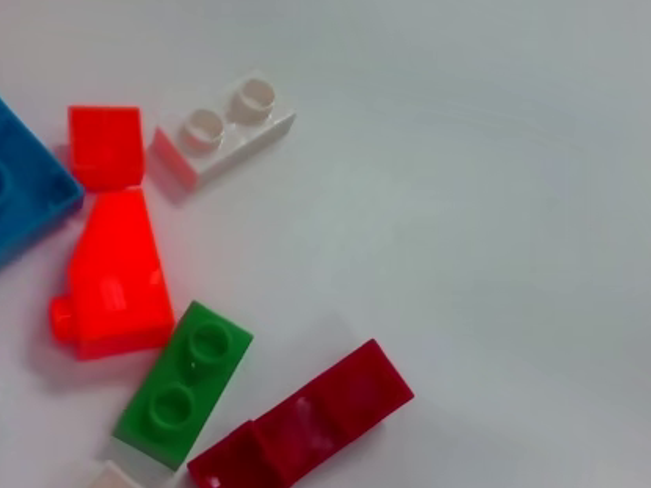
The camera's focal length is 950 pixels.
### Estimate how far from the lens the green block seen at column 185, row 383 is.
Depth: 0.195 m.

### Camera-to-spot at column 402, row 163 range?
The depth is 0.242 m.

### In this photo, does the spot at column 526, row 416 lie less than 0.1 m from the point the shot was taken from?
No

### What distance separates the spot at column 152, row 469 from the camera?
Estimated at 0.194 m.

### please estimate depth for the spot at column 243, row 292
I'd estimate 0.216 m.

### Estimate depth: the spot at column 494, row 250.
Roughly 0.239 m.

### What is the distance between the camera and the spot at column 87, row 367?
The camera is 0.199 m from the spot at column 87, row 367.

### I'd like the distance from the camera to the spot at column 476, row 336.
The spot at column 476, row 336 sits about 0.228 m away.

